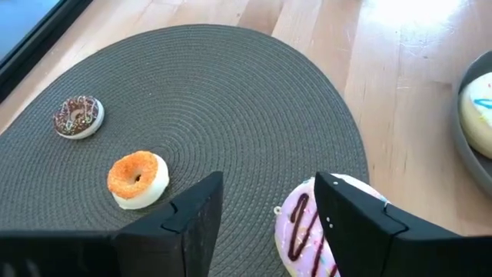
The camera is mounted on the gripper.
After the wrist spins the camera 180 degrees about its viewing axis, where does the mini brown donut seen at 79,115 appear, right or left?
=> right
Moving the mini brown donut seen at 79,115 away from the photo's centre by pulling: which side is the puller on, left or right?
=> left
